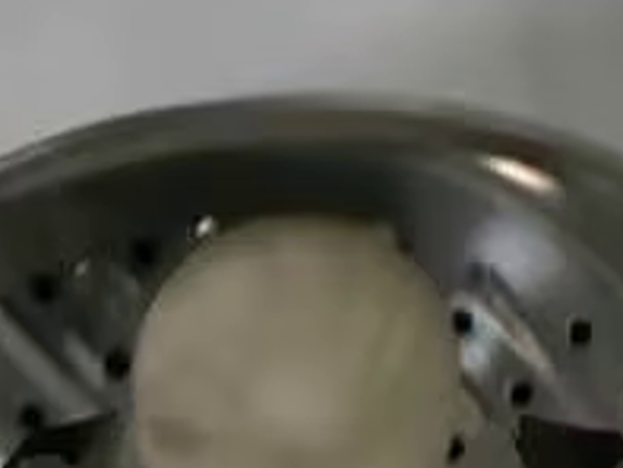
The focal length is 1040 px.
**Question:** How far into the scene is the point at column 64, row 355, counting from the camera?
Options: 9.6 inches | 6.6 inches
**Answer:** 9.6 inches

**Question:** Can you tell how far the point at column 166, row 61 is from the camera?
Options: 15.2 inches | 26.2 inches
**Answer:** 15.2 inches

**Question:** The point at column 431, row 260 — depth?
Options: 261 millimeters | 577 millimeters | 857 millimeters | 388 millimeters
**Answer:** 261 millimeters

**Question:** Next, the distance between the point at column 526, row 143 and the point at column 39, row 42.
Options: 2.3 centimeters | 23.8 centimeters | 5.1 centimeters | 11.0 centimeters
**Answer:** 23.8 centimeters

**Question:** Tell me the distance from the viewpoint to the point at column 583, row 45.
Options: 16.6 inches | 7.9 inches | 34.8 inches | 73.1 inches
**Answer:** 16.6 inches

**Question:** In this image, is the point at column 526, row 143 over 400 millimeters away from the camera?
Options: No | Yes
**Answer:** No

